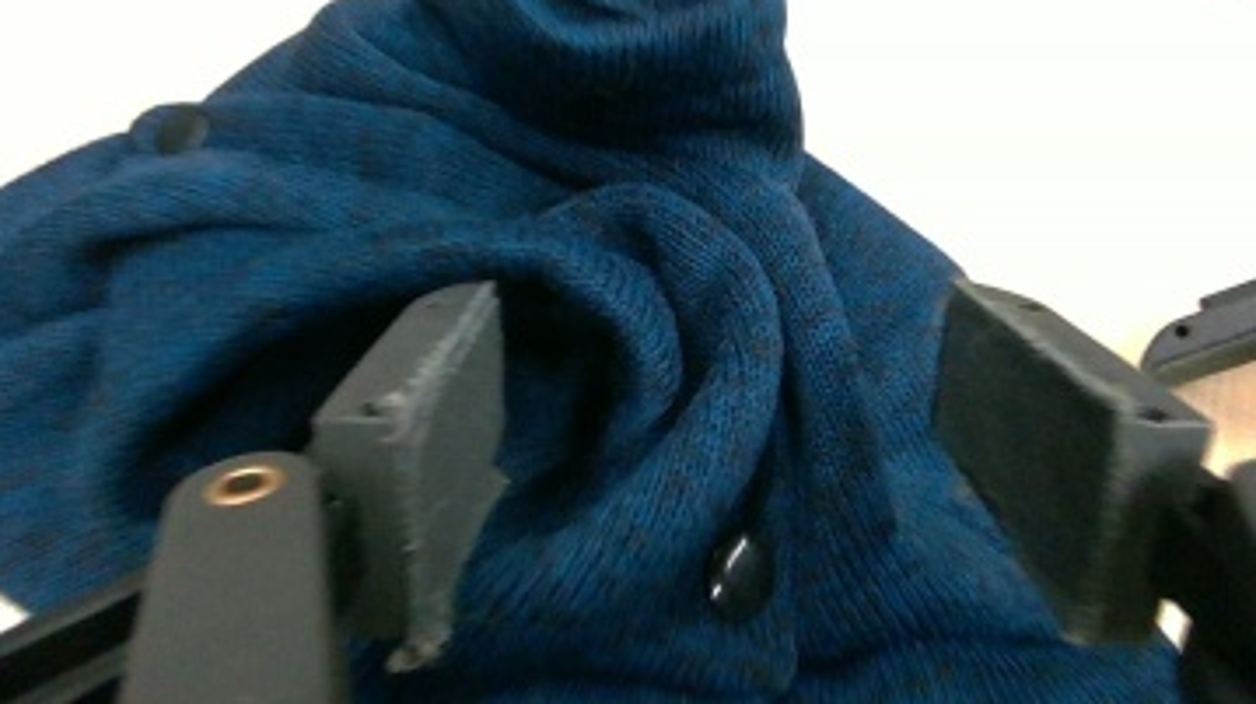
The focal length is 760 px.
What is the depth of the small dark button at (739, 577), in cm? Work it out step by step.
Physical span ≈ 1.2 cm
Endpoints: (739, 537), (739, 618)
Apparent span = 618 - 537 = 81 px
Distance from the camera = focal length * physical span / apparent span = 760 * 1.2 / 81 = 11.3 cm
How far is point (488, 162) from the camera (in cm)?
14.5
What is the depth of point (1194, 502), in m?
0.066
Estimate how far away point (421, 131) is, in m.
0.143
